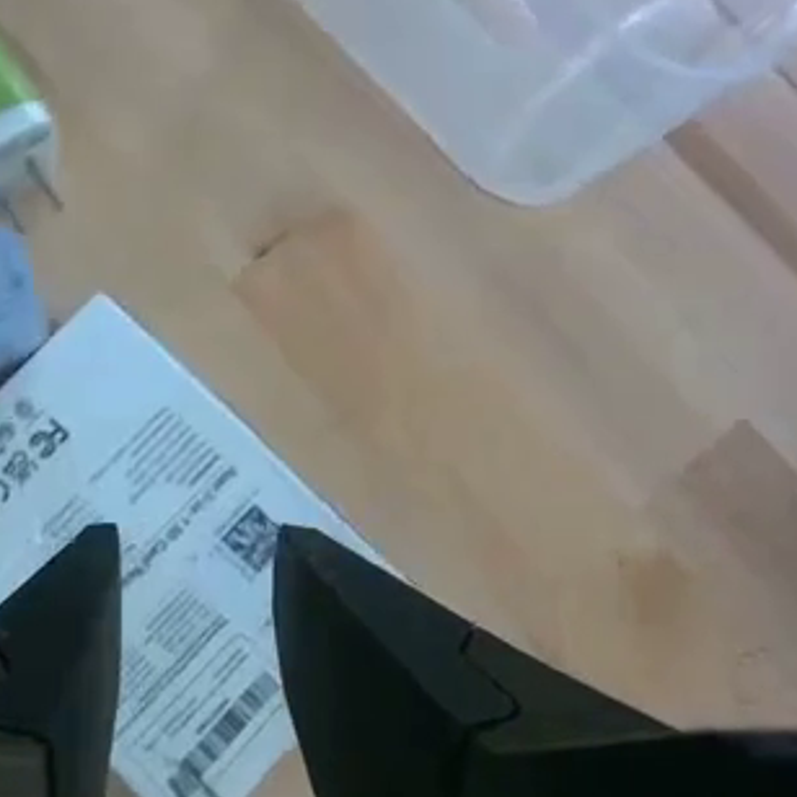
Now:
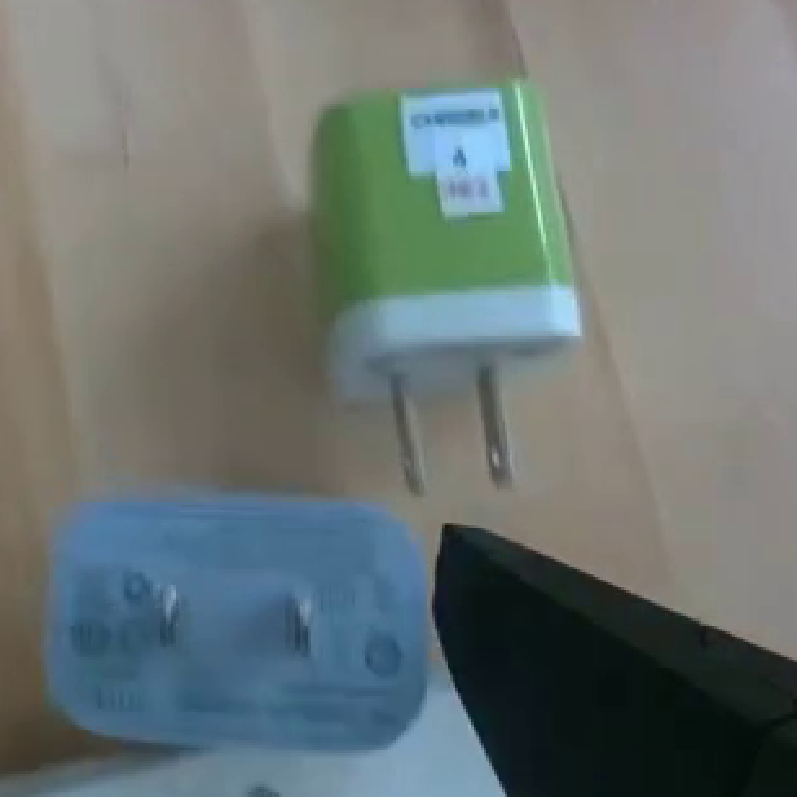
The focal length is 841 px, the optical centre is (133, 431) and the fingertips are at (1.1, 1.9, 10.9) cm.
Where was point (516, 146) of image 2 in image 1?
out of view
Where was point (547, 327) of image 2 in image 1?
[31, 121]
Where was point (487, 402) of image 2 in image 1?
[36, 175]
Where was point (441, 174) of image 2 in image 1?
out of view
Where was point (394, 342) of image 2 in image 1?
out of view
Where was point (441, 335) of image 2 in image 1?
out of view
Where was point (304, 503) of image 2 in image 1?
out of view
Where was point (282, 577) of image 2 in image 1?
out of view
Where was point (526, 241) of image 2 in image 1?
[3, 88]
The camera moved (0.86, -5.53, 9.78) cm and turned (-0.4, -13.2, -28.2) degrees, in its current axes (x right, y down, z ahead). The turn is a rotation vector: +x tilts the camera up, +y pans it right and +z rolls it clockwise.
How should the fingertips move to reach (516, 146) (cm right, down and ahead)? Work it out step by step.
In image 1: out of view, so can't triangulate
Depth ≈ 10.7 cm
Right of the camera = (x − centre x) × depth ÷ focal length = (516 − 133) × 10.7 ÷ 841 = 4.9 cm
Down from the camera = (y − centre y) × depth ÷ focal length = (146 − 431) × 10.7 ÷ 841 = -3.6 cm
From the fingertips = (right, down, depth) − fingertips = (4.9, -3.6, 10.7) − (1.1, 1.9, 10.9) = (3.8, -5.5, -0.2) cm
Between the fingers? no
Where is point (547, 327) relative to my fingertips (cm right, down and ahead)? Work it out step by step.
In image 1: (31, 121)
Lens distortion: small
Corrected for the turn = (31, 121) rotated by (0.4, 13.2, 28.2) degrees = (382, 144)
Shift in y = 144 − 327 = -183 px
Pixels from centre = 144 − 431 = -287 px
Depth = (focal length × move down − pixels from centre × move ahead) ÷ shift = (841 × (-5.53) − (-287) × 9.78) ÷ (-183) = (-4650.73 − (-2806.86)) ÷ (-183) = -1843.87 ÷ (-183) = 10.1 cm
Right of the camera = (x − centre x) × depth ÷ focal length = (547 − 133) × 10.1 ÷ 841 = 5.0 cm
Down from the camera = (y − centre y) × depth ÷ focal length = (327 − 431) × 10.1 ÷ 841 = -1.2 cm
From the fingertips = (right, down, depth) − fingertips = (5.0, -1.2, 10.1) − (1.1, 1.9, 10.9) = (3.9, -3.1, -0.8) cm
Between the fingers? no
